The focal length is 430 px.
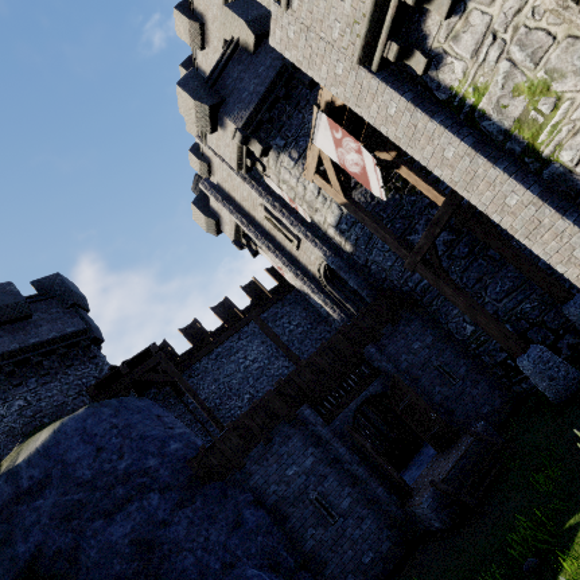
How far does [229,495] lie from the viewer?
1145cm

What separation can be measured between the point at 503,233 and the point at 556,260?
6.52 metres

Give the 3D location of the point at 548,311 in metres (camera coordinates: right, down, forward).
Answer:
(8.17, 0.69, 13.23)

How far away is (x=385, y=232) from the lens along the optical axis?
12.6 m

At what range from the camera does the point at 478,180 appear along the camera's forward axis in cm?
818

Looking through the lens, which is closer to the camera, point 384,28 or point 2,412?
point 384,28

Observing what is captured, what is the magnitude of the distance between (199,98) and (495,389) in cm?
1539

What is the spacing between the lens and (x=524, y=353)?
11053mm

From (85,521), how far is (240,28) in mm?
17008

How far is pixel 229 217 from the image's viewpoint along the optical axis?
22237 millimetres

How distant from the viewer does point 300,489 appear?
11.9 meters

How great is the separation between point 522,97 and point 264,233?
1475cm

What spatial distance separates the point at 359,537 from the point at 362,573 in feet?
2.77

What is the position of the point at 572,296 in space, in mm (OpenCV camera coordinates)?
(8248, 209, 12199)

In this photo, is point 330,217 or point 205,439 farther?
point 205,439

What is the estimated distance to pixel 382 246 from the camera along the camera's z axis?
15512 mm

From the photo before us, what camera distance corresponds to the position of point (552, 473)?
7774mm

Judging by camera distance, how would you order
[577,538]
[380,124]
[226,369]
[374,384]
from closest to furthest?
[577,538]
[380,124]
[374,384]
[226,369]

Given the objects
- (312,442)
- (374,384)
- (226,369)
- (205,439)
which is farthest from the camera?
(226,369)

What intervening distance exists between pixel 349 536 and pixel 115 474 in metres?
6.56

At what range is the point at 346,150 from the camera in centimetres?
1159

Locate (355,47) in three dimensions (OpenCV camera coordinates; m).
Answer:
(1.33, -4.78, 8.65)
